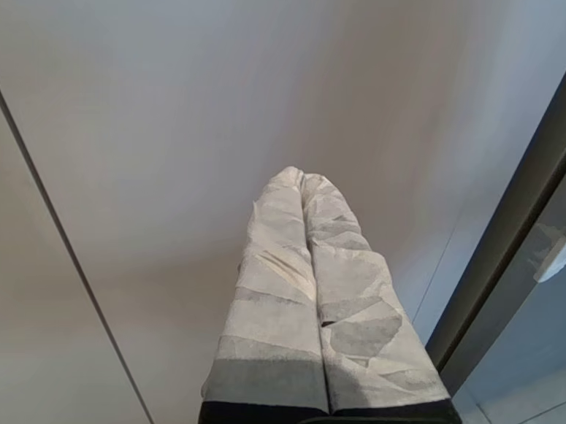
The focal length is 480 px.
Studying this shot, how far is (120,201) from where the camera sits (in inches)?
15.37

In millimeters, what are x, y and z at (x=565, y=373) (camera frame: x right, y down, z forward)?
(736, 422, 1264)

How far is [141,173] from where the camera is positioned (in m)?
0.378

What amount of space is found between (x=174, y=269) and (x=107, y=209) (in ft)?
0.384

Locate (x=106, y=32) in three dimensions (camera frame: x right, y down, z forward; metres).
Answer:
(-0.108, -0.110, 0.286)

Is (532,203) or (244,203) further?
(532,203)

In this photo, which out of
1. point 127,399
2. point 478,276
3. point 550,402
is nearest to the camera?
point 127,399

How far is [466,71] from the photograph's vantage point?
18.42 inches

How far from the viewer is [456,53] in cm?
44.3

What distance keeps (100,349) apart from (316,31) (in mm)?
414

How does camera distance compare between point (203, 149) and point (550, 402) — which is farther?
point (550, 402)

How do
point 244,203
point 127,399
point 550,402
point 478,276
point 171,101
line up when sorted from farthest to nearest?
1. point 550,402
2. point 478,276
3. point 127,399
4. point 244,203
5. point 171,101

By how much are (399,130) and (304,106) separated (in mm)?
128

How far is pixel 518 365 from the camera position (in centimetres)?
106.2

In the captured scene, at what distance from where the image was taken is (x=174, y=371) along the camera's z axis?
0.638m

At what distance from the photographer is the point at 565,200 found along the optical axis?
2.035ft

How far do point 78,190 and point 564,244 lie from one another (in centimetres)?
60.0

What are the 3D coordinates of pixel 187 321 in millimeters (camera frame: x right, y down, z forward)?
(-115, 131, 563)

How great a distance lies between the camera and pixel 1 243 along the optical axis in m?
0.374

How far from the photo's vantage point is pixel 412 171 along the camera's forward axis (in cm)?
54.4

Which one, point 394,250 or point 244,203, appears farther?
point 394,250

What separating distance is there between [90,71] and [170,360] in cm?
42.6

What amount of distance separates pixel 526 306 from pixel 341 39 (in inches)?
24.28
